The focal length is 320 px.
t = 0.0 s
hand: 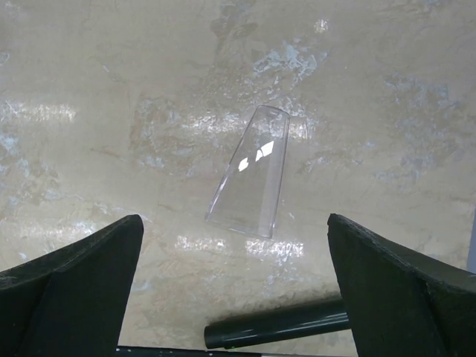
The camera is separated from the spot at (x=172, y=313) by 381 millimeters.
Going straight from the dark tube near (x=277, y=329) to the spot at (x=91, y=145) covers 289 millimeters.
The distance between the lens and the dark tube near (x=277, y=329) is 353 millimeters.
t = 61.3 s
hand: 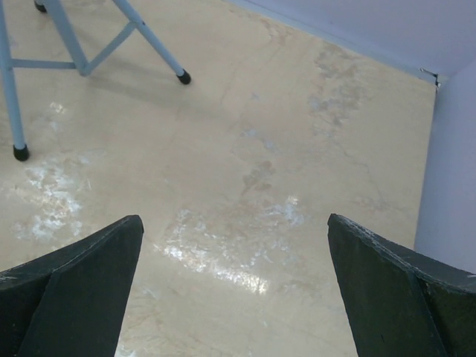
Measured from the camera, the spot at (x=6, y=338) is 61 millimeters away.
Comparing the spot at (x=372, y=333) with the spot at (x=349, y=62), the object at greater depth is the spot at (x=349, y=62).
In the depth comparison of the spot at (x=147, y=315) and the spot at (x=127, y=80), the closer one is the spot at (x=147, y=315).
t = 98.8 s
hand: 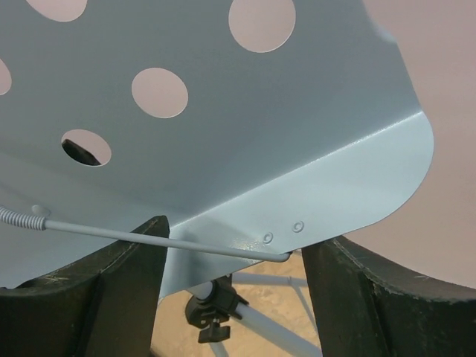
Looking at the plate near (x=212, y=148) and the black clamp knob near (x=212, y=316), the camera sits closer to the plate.
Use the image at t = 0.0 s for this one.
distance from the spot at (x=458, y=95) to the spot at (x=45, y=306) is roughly 414 millimeters
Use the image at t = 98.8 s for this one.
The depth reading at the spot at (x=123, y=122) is 124 millimeters.
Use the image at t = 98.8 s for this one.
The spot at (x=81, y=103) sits 118 millimeters from the camera.
